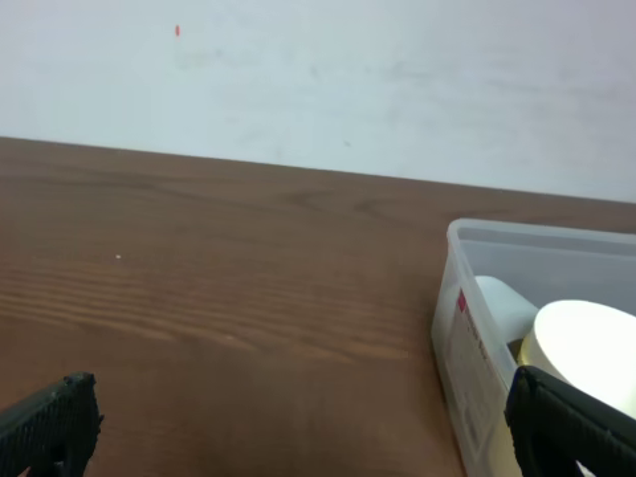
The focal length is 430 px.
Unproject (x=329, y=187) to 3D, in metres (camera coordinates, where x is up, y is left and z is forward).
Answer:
(0.066, -0.014, 0.558)

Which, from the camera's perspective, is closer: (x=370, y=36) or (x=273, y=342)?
(x=273, y=342)

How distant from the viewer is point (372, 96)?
0.544 metres

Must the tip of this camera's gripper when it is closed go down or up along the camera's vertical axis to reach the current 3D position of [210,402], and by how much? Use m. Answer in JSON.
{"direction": "down", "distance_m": 0.072}

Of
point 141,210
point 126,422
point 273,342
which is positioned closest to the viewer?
point 126,422

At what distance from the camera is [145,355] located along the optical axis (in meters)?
0.298

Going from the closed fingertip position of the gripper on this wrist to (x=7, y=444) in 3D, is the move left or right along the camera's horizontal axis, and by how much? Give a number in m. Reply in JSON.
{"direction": "left", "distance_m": 0.043}

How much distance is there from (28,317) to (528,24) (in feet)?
1.901

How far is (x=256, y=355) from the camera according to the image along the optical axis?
0.312 m

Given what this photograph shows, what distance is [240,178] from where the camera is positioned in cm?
55.5

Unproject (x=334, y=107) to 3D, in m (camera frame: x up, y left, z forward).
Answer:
(0.167, -0.020, 0.553)

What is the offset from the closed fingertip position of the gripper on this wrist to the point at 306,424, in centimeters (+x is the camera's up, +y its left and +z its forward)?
(-8.3, 0.1, 17.5)

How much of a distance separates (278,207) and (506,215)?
28.1cm

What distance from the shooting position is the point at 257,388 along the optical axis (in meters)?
0.288

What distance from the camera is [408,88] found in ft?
1.764

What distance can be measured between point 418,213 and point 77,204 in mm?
390

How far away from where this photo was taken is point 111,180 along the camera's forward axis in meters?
0.514

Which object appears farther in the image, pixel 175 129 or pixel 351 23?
pixel 175 129

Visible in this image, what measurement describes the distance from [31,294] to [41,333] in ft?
0.162

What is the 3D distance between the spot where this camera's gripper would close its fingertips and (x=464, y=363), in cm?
19.6

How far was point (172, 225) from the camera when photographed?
444 mm

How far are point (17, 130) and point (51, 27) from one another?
161 millimetres

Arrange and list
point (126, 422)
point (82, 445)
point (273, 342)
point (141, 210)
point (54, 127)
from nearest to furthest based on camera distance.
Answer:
point (82, 445) < point (126, 422) < point (273, 342) < point (141, 210) < point (54, 127)

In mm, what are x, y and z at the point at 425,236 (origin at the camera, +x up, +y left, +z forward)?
(2, -118, 483)

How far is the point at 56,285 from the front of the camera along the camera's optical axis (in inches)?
13.64

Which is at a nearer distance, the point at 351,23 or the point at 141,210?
the point at 141,210

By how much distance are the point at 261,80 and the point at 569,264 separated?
39.8cm
